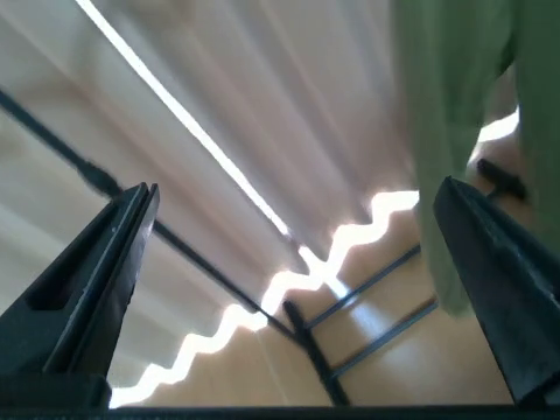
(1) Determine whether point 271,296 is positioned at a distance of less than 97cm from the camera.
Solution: no
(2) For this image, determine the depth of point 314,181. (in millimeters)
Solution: 1052mm
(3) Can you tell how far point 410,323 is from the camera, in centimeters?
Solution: 100.9cm
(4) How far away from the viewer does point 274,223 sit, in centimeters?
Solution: 103.8cm
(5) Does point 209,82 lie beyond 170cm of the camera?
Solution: no
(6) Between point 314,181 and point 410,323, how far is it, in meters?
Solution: 0.452m
